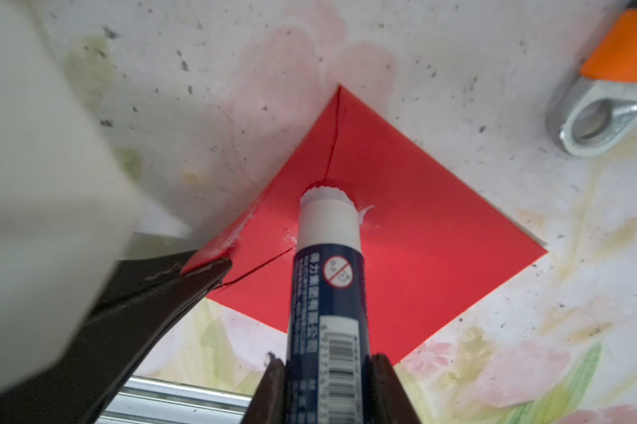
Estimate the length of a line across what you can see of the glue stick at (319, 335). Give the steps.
Real size ≈ 2.2 cm
Edge pixels: (288, 335), (367, 335)
Size in the image = 367 - 288 = 79 px
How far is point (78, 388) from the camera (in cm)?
7.5
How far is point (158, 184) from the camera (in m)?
0.122
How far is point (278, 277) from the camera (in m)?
0.145
